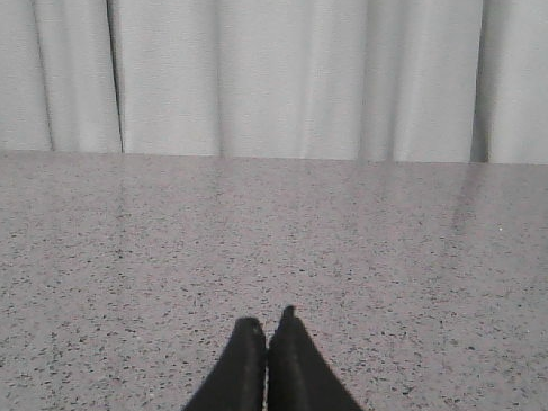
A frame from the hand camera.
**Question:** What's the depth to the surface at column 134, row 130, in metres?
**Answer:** 0.580

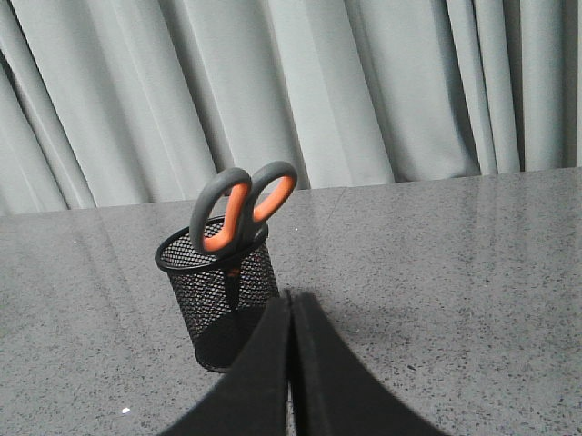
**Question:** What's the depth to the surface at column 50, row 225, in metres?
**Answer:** 0.802

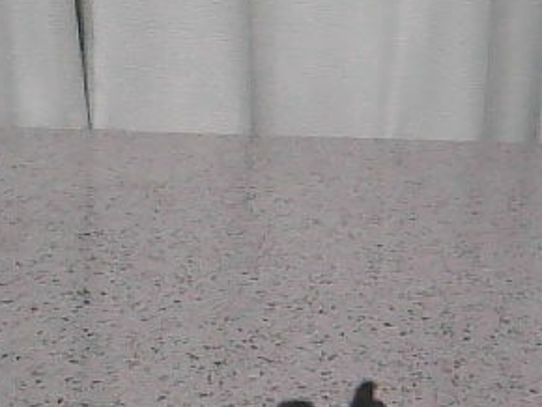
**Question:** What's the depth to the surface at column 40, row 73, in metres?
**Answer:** 0.585

